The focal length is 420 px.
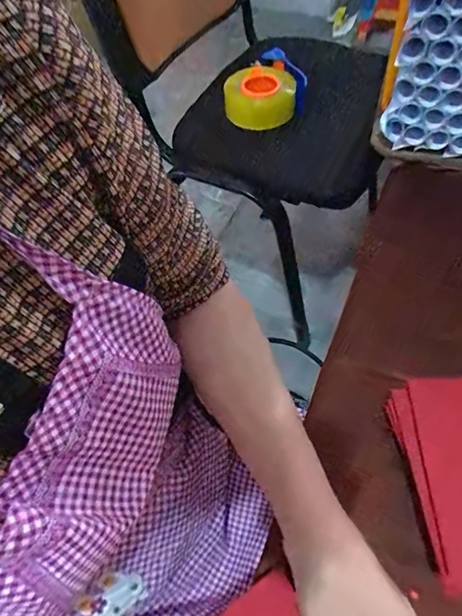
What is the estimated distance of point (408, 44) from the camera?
0.52 m

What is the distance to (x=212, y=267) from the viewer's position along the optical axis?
0.35 m

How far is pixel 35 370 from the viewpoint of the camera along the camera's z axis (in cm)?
22.0

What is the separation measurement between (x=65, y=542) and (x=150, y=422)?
0.279 feet

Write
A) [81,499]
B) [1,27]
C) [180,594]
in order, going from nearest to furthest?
[1,27] < [81,499] < [180,594]

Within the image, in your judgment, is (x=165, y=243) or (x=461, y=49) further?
(x=461, y=49)

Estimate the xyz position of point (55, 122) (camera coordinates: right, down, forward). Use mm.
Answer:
(-87, -91, 206)

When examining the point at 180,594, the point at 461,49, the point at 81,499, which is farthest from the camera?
the point at 461,49

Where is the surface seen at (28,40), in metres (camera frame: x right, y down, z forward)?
(-0.093, -0.123, 0.192)

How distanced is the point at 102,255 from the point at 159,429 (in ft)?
0.43

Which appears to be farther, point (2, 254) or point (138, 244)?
point (138, 244)

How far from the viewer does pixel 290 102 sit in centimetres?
77.2

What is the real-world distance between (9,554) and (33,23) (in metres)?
0.24

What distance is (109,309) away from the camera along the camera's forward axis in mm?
240

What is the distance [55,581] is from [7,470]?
6.5 cm

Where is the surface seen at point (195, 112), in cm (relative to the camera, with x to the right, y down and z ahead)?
(-6.9, -38.2, 81.4)

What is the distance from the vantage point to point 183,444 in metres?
0.37

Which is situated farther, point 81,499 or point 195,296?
point 195,296

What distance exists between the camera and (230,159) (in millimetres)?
817

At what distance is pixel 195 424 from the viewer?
0.39 m

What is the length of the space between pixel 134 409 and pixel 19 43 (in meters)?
0.20

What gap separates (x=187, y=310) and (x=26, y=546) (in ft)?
0.66

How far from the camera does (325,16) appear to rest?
1823mm
